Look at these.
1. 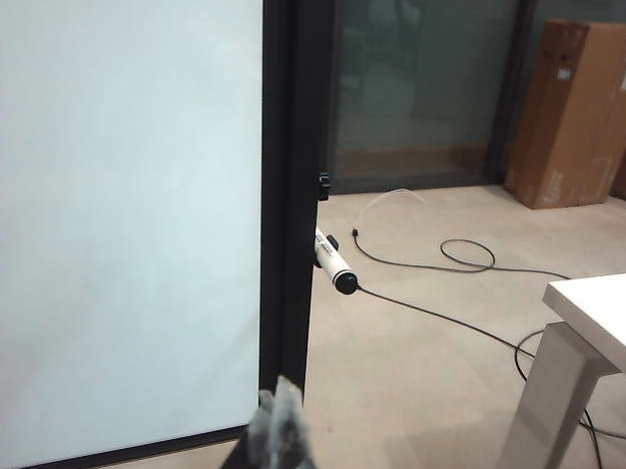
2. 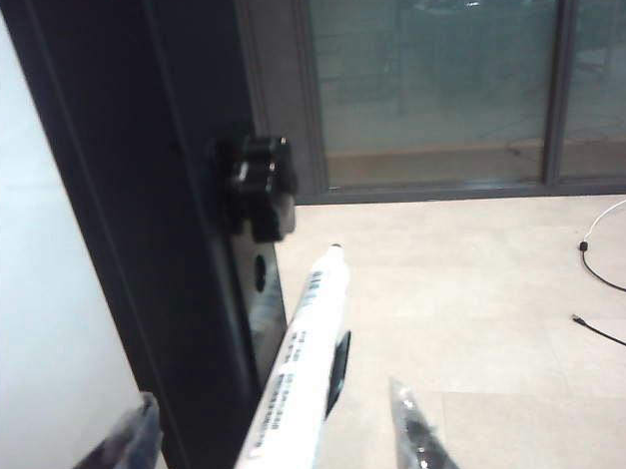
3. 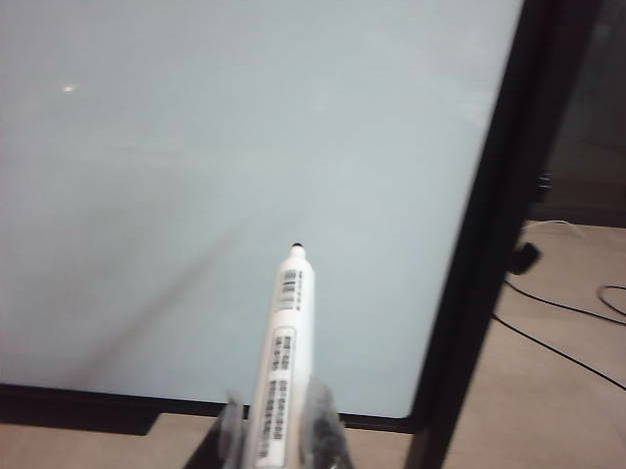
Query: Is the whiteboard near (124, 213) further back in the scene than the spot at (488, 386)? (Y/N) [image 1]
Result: N
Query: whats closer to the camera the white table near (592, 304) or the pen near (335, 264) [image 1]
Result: pen
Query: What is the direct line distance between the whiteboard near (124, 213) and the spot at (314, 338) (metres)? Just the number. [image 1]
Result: 1.255
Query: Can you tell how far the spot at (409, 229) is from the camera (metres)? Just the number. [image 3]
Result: 0.308
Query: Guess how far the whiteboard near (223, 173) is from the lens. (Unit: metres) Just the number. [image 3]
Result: 0.292
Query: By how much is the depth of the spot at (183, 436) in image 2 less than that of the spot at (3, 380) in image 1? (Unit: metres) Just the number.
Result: 0.192
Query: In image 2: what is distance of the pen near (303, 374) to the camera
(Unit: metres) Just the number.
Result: 0.106
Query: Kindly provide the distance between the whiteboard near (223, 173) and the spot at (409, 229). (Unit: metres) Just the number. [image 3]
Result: 0.130
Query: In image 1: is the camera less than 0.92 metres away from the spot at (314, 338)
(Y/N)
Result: N
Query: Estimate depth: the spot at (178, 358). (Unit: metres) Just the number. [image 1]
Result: 0.340
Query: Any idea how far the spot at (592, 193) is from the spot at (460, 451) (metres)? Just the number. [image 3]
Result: 1.732
